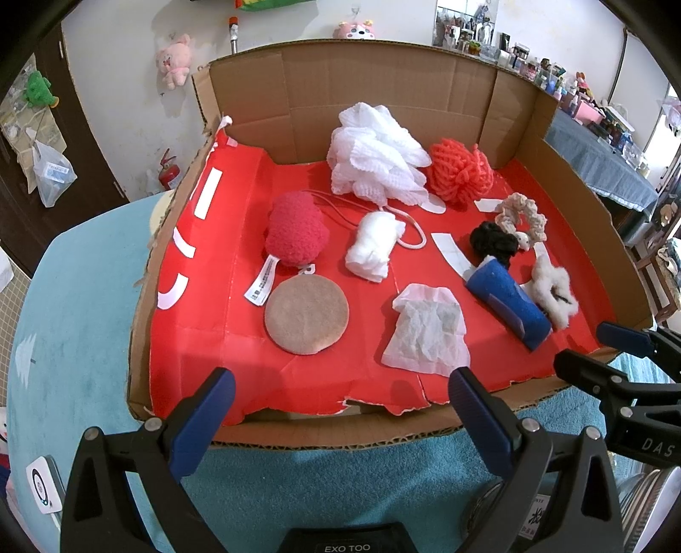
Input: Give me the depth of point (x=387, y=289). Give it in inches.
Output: 6.9
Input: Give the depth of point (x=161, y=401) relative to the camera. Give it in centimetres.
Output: 9.3
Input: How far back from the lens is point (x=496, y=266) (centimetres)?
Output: 16.0
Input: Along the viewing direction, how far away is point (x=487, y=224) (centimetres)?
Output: 17.4
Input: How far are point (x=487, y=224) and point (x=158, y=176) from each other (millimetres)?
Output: 1512
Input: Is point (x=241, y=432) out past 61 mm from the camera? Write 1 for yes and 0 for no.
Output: 1
